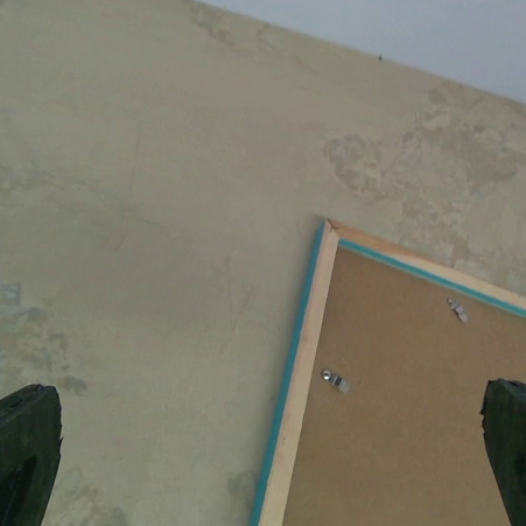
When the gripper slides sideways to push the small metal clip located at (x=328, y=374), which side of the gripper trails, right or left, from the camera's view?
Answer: Left.
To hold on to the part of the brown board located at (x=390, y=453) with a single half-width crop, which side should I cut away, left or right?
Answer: Left.
